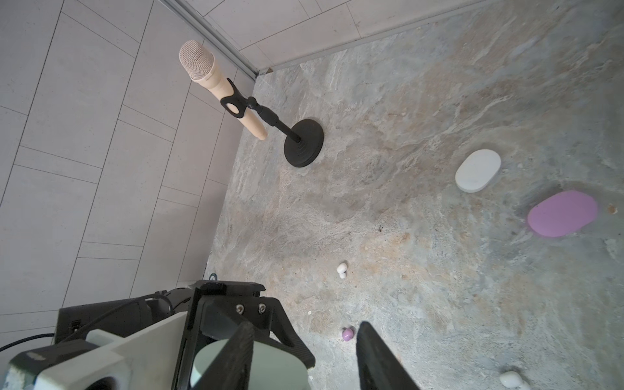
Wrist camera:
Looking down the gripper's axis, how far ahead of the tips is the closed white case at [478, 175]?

235mm.

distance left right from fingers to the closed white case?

248mm right, more or less.

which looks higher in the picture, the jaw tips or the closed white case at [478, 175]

The closed white case at [478, 175] is higher in the picture.

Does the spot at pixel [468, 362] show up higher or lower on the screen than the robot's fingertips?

In the 2D image, the spot at pixel [468, 362] appears lower than the robot's fingertips.

